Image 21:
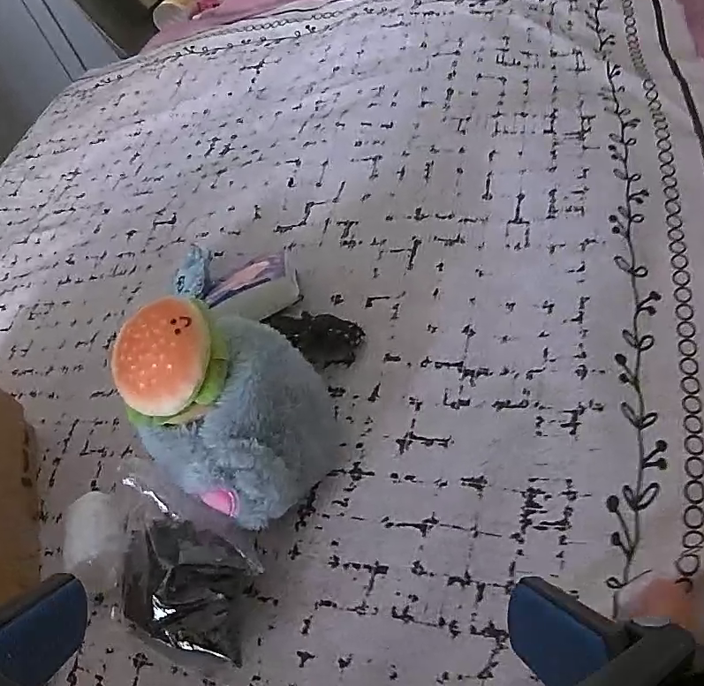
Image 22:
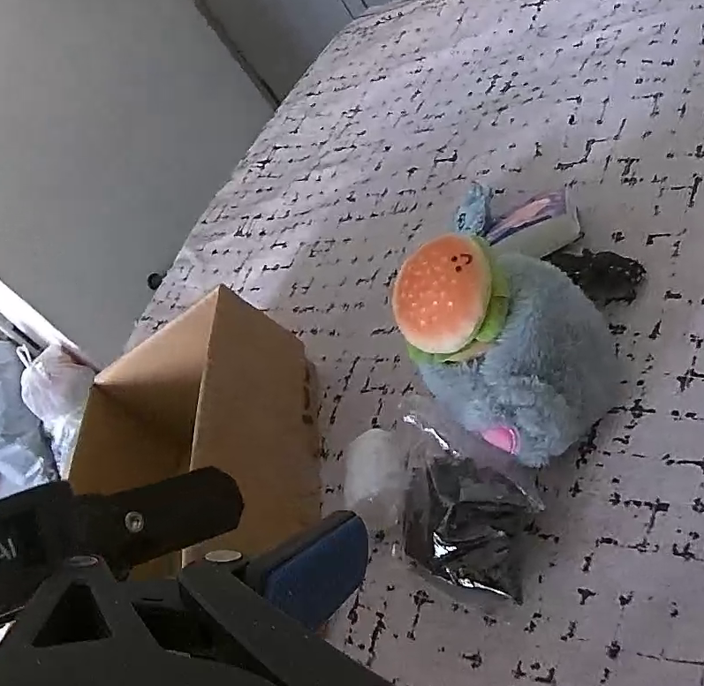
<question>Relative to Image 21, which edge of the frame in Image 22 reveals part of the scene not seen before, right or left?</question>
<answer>left</answer>
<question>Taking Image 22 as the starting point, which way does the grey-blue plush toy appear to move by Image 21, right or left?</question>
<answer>left</answer>
